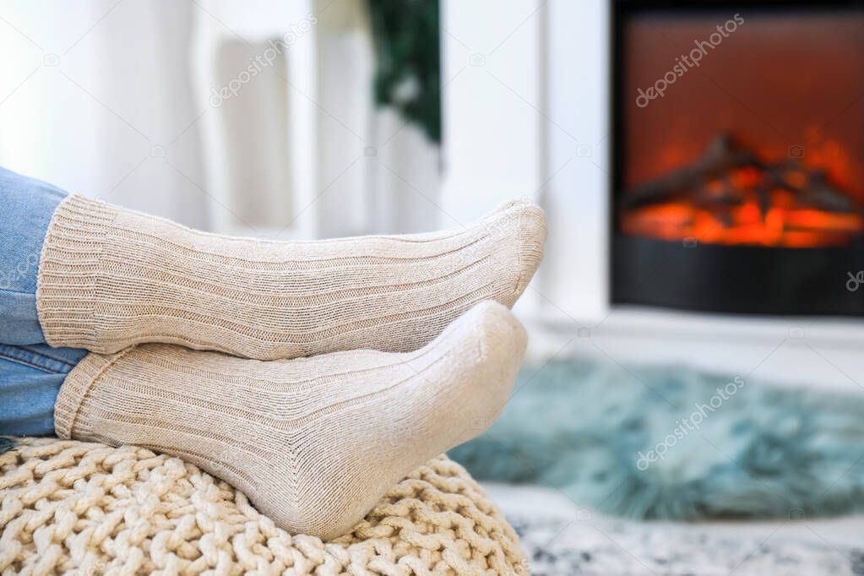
Question: Give your best guess for how wide the cream knitted sock near [271, 282] is. (Unit: cm) Leave out the unit.
Answer: 8.7

Question: how long the ribbed sock cuff near [73, 270] is in cm? Leave out the unit.
Answer: 11.0

Question: What depth does the camera see the ribbed sock cuff near [73, 270] at in cm? Leave out the unit.
Answer: 107.0

